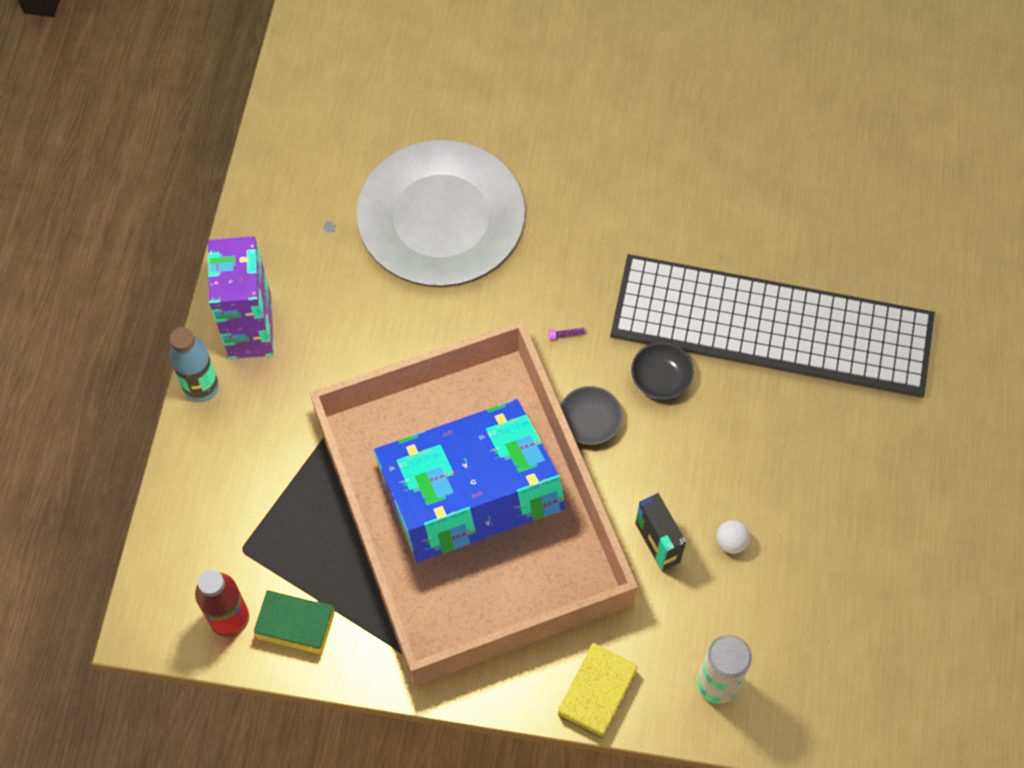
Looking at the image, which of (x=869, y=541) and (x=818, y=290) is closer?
(x=869, y=541)

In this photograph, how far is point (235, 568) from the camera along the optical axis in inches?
85.09

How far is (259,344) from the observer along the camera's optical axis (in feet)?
7.395

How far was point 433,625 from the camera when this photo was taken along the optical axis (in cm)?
212.6

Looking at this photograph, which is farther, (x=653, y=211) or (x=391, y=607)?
(x=653, y=211)

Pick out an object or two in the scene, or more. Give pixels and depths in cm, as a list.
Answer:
- box (469, 480): 210.0 cm
- bowl (592, 414): 224.9 cm

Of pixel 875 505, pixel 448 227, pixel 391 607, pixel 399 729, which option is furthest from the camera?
pixel 399 729

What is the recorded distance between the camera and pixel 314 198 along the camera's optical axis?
2395 millimetres

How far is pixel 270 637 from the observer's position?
2.097 m

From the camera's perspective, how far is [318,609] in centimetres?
210.4

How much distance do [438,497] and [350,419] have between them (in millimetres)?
225

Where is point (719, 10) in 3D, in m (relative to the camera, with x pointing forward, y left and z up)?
(2.535, -0.317, 0.570)

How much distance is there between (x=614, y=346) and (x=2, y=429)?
1.374 meters

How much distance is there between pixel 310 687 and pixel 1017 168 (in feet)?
4.107

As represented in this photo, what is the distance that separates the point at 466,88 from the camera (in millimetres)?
2475

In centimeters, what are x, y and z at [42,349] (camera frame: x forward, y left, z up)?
(318.2, 89.9, 6.6)

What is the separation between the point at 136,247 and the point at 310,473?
4.012ft

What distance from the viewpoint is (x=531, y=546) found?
2.171 meters
